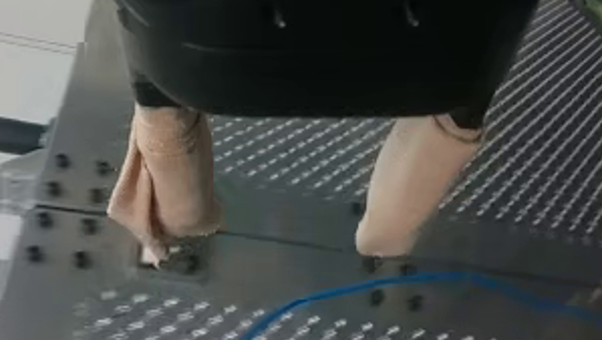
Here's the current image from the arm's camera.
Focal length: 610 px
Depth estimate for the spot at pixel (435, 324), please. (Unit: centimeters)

45.8

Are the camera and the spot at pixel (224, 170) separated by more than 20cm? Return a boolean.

True

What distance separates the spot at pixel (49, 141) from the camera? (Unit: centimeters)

46.6

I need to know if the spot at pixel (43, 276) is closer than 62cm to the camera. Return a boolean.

True

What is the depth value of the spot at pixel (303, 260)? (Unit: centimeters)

46.1

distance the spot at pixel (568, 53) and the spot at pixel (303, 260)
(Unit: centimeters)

65.4

